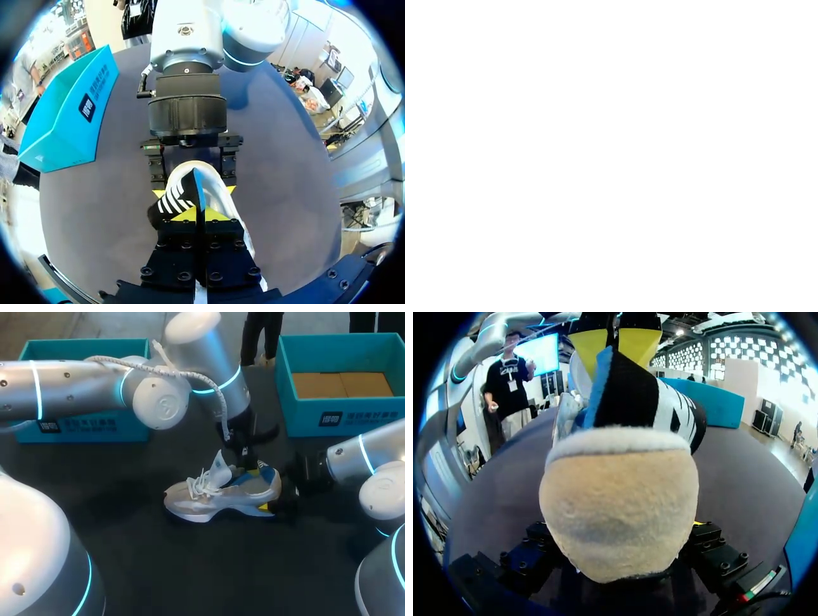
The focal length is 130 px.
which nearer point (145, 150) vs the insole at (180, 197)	insole at (180, 197)
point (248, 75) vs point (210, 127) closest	point (210, 127)
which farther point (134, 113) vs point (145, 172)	point (134, 113)
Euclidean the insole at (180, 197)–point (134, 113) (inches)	10.6
